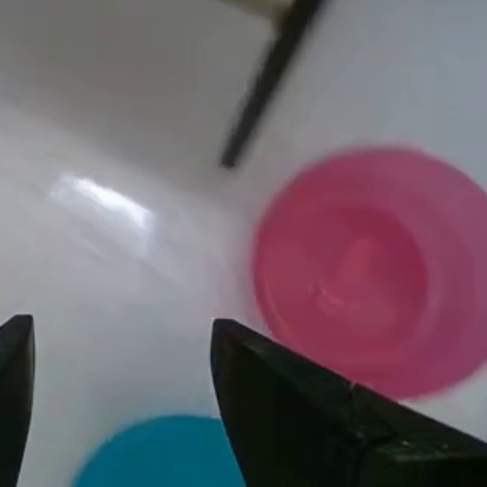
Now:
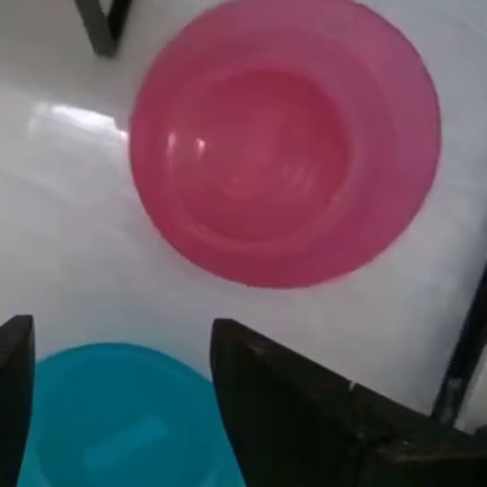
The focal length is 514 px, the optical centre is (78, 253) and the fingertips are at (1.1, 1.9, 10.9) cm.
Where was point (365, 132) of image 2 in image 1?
[447, 281]
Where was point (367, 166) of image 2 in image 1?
[445, 310]
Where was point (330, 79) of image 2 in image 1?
[422, 229]
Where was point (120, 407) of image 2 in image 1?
[188, 480]
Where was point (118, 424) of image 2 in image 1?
out of view
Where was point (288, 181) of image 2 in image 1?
[372, 309]
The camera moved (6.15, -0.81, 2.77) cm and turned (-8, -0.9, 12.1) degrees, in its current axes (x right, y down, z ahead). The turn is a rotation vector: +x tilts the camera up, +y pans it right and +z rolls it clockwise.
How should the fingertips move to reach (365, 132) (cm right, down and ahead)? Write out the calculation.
Match in image 1: (447, 281)
Lens distortion: small
Corrected for the turn = (447, 281) rotated by (8, 0.9, -12.1) degrees = (454, 129)
Shift in x = 454 - 365 = 89 px
Pixels from centre = 454 - 78 = 376 px
Depth = (focal length × move right - pixels from centre × move ahead) / shift = (514 × 6.15 - 376 × 2.77) / 89 = (3161.1 - 1041.52) / 89 = 2119.58 / 89 = 23.8 cm
Right of the camera = (x - centre x) × depth / focal length = (365 - 78) × 23.8 / 514 = 13.3 cm
Down from the camera = (y - centre y) × depth / focal length = (132 - 253) × 23.8 / 514 = -5.6 cm
Offset = (right, down, depth) - fingertips = (13.3, -5.6, 23.8) - (1.1, 1.9, 10.9) = (12.2, -7.5, 12.9) cm
Is that point where the fingertips would close? no
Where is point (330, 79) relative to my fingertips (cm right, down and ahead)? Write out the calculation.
Match in image 1: (422, 229)
Lens distortion: small
Corrected for the turn = (422, 229) rotated by (8, 0.9, -12.1) degrees = (422, 80)
Shift in x = 422 - 330 = 92 px
Pixels from centre = 422 - 78 = 344 px
Depth = (focal length × move right - pixels from centre × move ahead) / shift = (514 × 6.15 - 344 × 2.77) / 92 = (3161.1 - 952.88) / 92 = 2208.22 / 92 = 24.0 cm
Right of the camera ≈ 11.9 cm
Down from the camera ≈ -8.2 cm
Offset = (right, down, depth) - fingertips = (11.9, -8.2, 24.0) - (1.1, 1.9, 10.9) = (10.8, -10.1, 13.1) cm
Is that point where the fingertips would close? no
